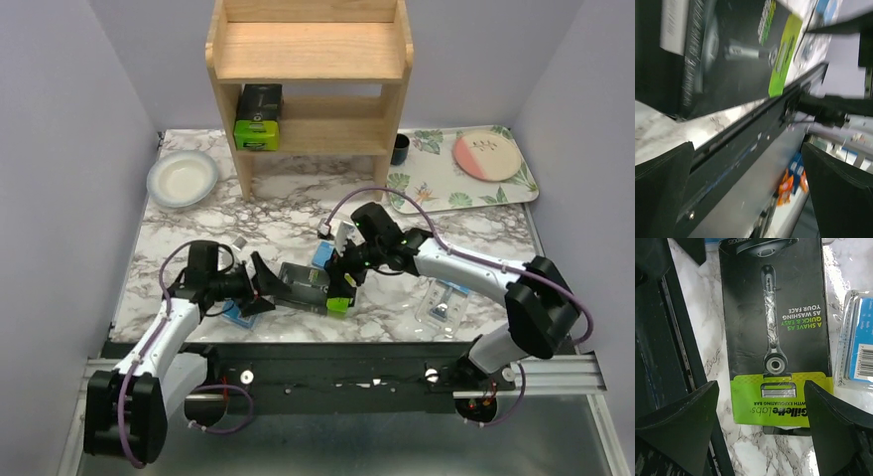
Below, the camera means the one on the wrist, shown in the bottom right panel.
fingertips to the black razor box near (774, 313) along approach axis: 2.6 inches
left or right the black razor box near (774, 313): right
